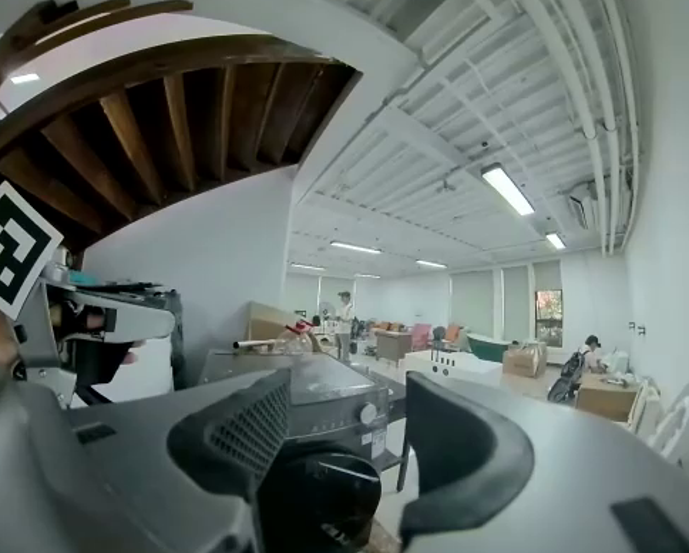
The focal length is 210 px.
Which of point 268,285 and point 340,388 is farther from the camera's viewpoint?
point 268,285

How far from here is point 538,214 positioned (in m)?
2.604

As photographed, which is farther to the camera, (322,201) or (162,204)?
(322,201)

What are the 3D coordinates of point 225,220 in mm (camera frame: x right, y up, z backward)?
(-1034, 482, -1698)

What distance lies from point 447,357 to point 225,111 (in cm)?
391.0

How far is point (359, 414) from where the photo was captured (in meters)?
0.594

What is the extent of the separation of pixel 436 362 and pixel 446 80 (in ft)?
11.121

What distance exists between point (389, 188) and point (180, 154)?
2266 mm

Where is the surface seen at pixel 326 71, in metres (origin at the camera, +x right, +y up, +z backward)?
(-0.116, 1.289, -1.038)

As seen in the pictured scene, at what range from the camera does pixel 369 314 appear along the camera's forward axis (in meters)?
6.619

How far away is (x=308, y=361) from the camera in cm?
95.7

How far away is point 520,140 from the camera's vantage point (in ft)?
4.580

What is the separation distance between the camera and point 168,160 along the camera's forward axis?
3.475 feet

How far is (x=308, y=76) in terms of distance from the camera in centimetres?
95.2

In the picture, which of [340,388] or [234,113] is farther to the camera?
[234,113]

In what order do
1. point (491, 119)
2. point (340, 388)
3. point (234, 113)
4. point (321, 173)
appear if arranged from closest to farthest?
point (340, 388) → point (234, 113) → point (491, 119) → point (321, 173)

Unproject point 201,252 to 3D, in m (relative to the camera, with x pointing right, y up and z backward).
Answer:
(-1.194, 0.188, -1.602)

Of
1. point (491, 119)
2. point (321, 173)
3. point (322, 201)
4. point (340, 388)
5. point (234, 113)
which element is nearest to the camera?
point (340, 388)

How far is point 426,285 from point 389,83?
546.3 cm

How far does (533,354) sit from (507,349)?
2.255 feet

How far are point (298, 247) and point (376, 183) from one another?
2978mm

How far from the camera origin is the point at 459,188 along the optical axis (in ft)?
7.811

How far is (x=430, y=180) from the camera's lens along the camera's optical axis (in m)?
2.296
